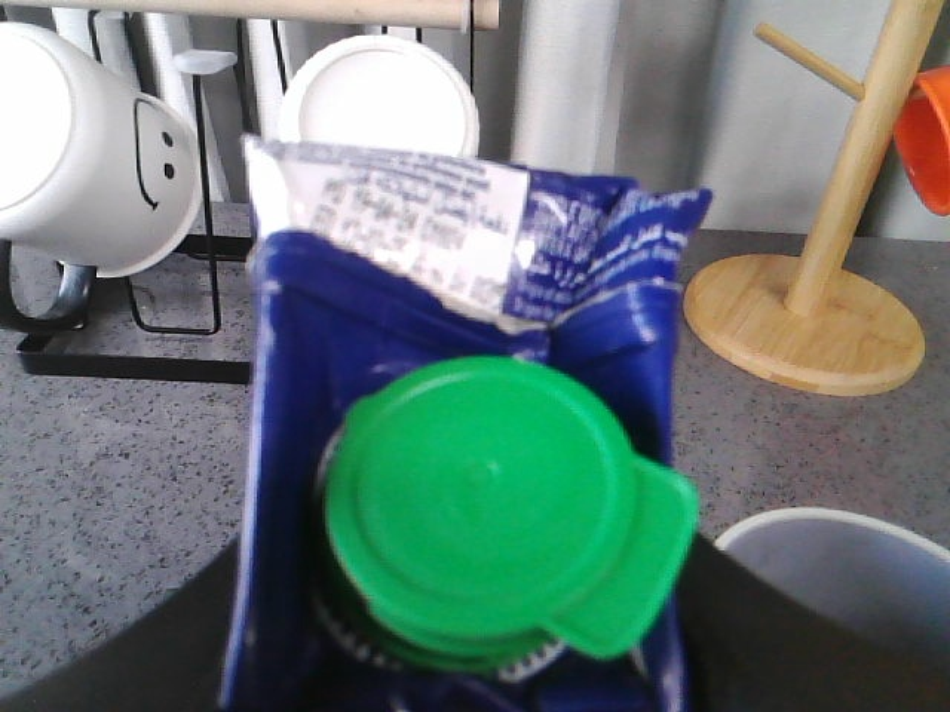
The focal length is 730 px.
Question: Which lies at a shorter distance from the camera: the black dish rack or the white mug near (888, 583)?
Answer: The white mug

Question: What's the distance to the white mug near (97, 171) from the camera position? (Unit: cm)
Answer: 27.7 centimetres

